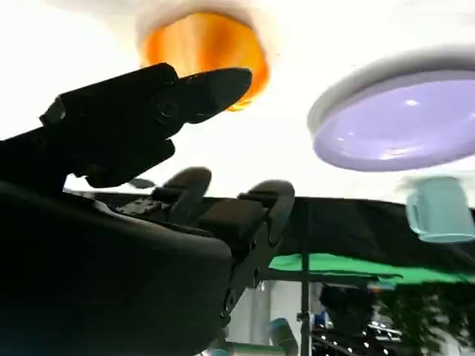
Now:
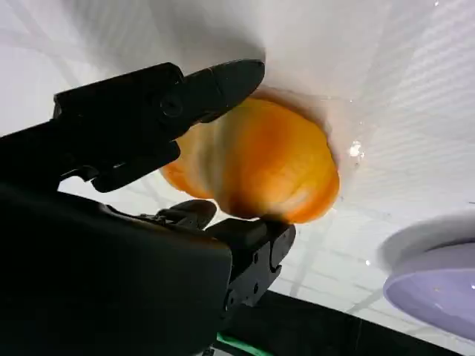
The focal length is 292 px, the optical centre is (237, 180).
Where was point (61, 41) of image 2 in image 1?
out of view
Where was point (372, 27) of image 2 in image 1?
out of view
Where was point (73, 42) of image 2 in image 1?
out of view
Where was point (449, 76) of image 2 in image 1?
out of view
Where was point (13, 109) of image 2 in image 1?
out of view
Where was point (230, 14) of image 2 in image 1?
out of view
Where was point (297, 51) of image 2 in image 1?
out of view
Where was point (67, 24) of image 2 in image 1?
out of view
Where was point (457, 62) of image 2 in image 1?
out of view
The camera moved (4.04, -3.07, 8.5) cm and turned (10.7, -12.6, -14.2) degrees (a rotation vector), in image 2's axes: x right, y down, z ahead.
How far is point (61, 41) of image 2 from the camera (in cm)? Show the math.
Match in image 1: out of view, so can't triangulate
Depth by eye: about 14.5 cm
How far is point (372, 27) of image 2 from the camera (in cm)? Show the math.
Match in image 1: out of view, so can't triangulate
Depth by eye: about 9.1 cm
